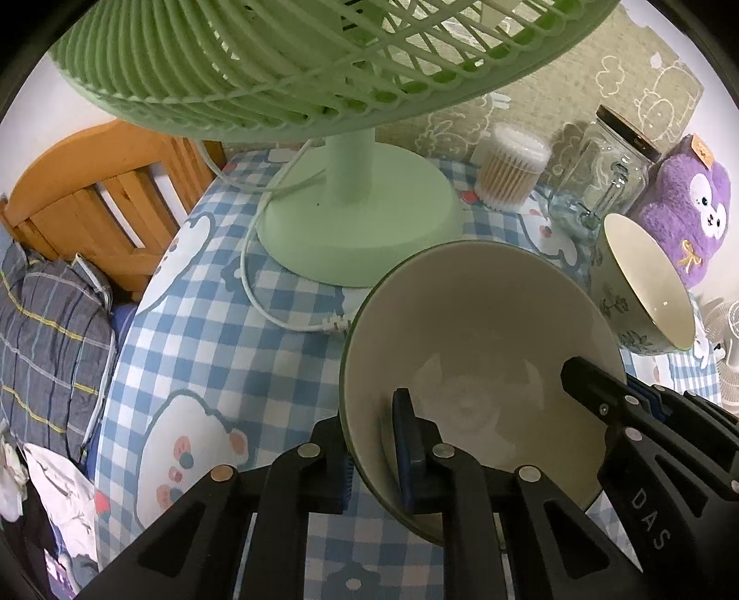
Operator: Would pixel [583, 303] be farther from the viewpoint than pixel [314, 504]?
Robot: Yes.
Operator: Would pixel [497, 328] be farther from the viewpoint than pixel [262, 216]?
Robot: No.
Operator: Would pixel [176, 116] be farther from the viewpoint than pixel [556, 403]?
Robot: No.
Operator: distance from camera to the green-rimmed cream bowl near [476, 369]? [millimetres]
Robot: 140 millimeters.
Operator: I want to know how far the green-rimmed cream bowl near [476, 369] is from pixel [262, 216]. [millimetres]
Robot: 186 millimeters.
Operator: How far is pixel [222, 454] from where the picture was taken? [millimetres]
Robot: 133 millimeters.
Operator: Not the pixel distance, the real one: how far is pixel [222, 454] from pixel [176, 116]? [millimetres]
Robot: 166 millimeters.
